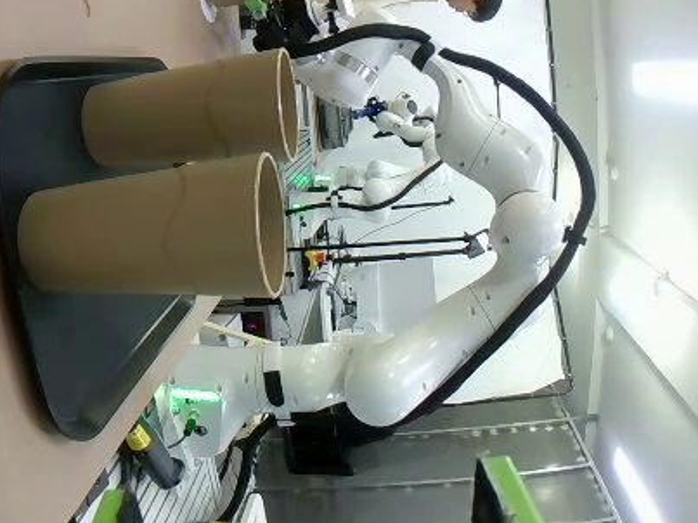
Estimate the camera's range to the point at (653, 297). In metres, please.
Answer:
about 3.25 m
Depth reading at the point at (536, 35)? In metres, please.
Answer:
about 3.93 m
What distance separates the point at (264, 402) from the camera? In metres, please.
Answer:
about 0.94 m
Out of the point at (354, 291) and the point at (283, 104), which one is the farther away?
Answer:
the point at (354, 291)
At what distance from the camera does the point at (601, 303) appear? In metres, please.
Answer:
about 4.02 m
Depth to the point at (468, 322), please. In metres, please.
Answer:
about 0.90 m
